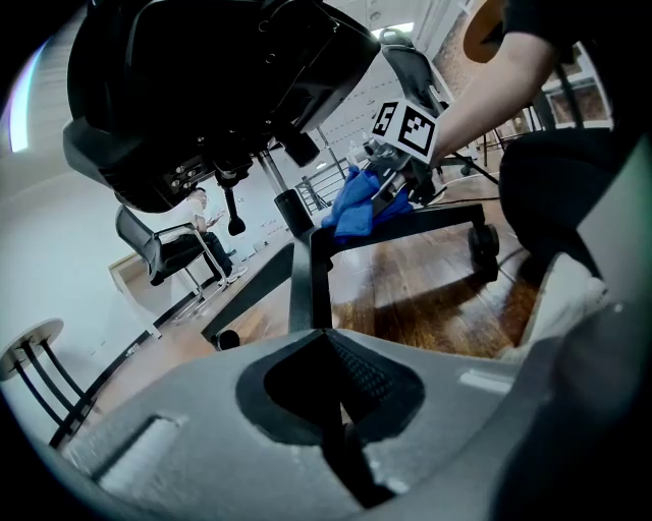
### camera to the leg near x=428, y=217 distance pls
Approx. 23 cm

### Which is nearer to the camera, would you say: pixel x=228, y=173 or pixel x=401, y=121?
Pixel x=401, y=121

### Report the point-to-point distance between pixel x=419, y=129 and the leg near x=428, y=217.
Approx. 14 cm

### Check whether the distance from the camera to pixel x=210, y=249 exceeds 200 cm. True or false?
False

### Estimate the camera's range to pixel x=419, y=129.
Approx. 14 cm

### Checking: how far is pixel x=294, y=290 from my camera right now?
Approx. 16 cm

